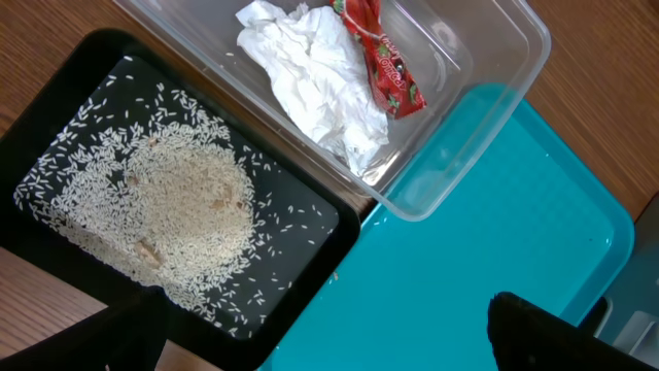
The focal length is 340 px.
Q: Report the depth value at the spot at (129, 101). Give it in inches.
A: 11.5 in
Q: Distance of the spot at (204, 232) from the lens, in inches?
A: 12.4 in
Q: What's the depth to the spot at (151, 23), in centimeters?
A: 28.7 cm
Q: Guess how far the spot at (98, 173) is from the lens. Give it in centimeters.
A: 29.2 cm
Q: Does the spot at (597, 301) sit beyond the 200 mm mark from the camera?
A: Yes
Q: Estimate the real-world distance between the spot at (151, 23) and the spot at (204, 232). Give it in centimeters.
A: 19.0 cm
